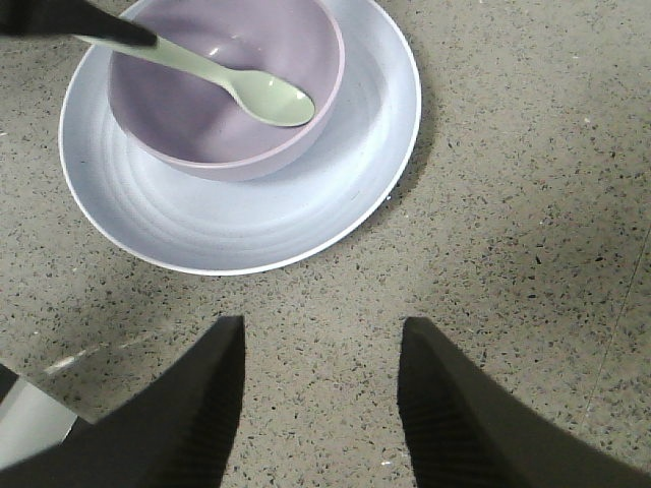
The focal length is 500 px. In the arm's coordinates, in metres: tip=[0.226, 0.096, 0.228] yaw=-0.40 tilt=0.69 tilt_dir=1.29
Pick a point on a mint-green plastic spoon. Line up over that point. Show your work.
Mint-green plastic spoon: pixel (272, 101)
Where the gripper would land: (347, 374)
Error right in the image: about -0.049 m
Error up in the image: about 0.170 m
Image right, in the arm's axes = (cos(yaw), sin(yaw)) = (cos(-0.40), sin(-0.40)) = (0.921, -0.389)
Image up, in the arm's axes = (-sin(yaw), cos(yaw)) = (0.389, 0.921)
Move = error right * image right + error up * image up = -0.049 * (0.921, -0.389) + 0.170 * (0.389, 0.921) = (0.021, 0.176) m
Goal = tip + move = (0.226, 0.096) + (0.021, 0.176) = (0.247, 0.272) m
Length of the move = sqrt(0.021^2 + 0.176^2) = 0.177 m
Lined up before the move (within 0.02 m)? 0.177 >= 0.02, so no
